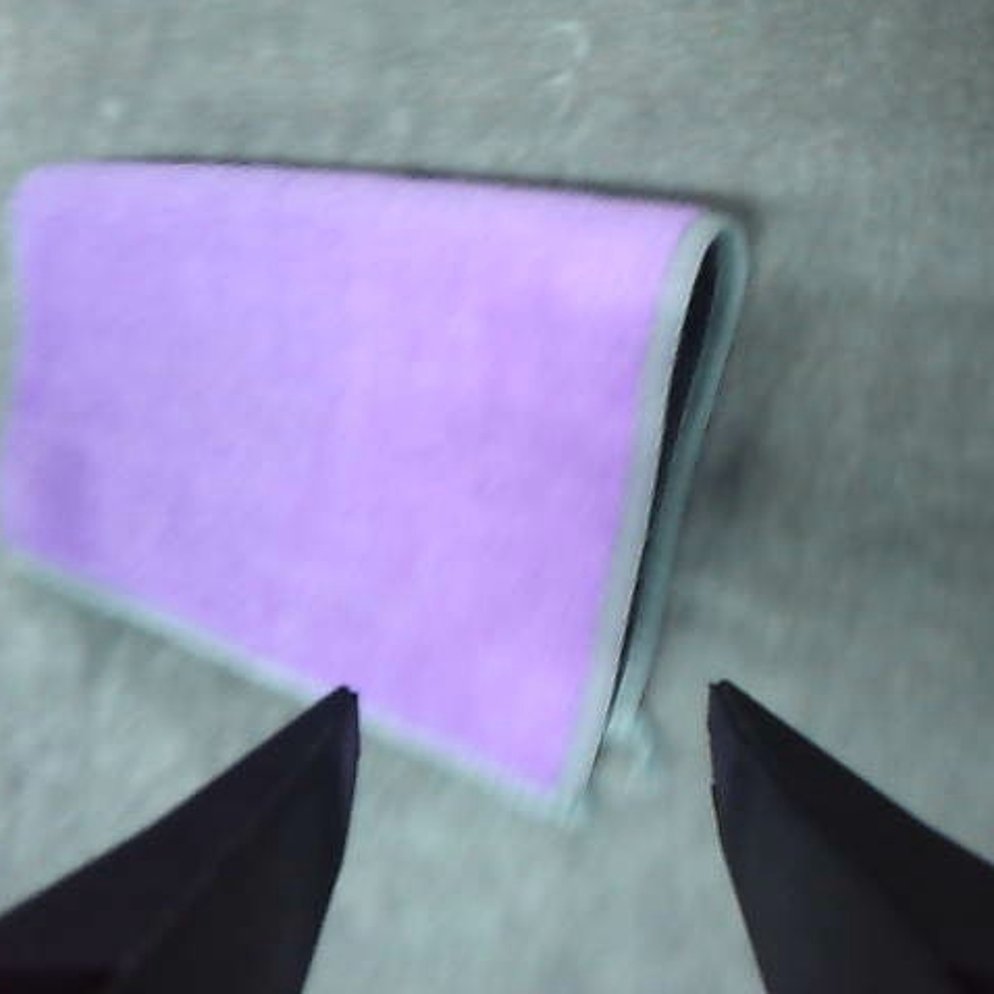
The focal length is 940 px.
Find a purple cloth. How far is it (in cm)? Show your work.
Pixel: (333, 416)
Endpoints: (275, 678), (363, 176)
Span in the image = √((363 − 275)² + (678 − 176)²) = 510 px
Real span ≈ 12.9 cm
Depth = focal length × real span ÷ span in the image = 940 × 12.9 ÷ 510 = 23.8 cm
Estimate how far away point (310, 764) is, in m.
0.102
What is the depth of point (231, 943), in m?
0.083
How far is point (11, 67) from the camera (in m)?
0.343
